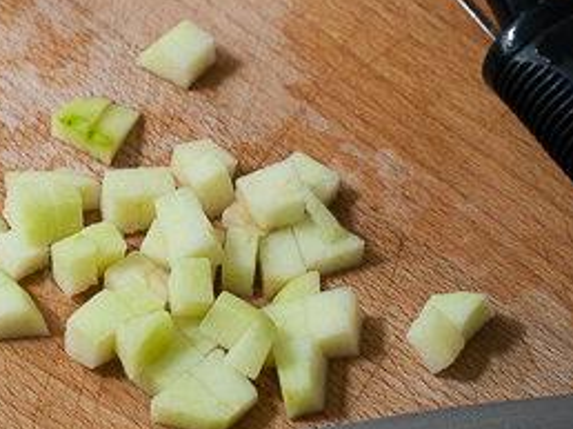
Where along the depth axis is the diced apple cube at <205, 398>, counting from the camera? No need to be exact.
Around 50 cm.
In the actual world, the diced apple cube at <205, 398> is how far from the pile of diced apple at <174, 274>? No need to be exact.
Around 3 cm.
Need depth of the pile of diced apple at <174, 274> from the camera. No need to be exact.
Around 51 cm.
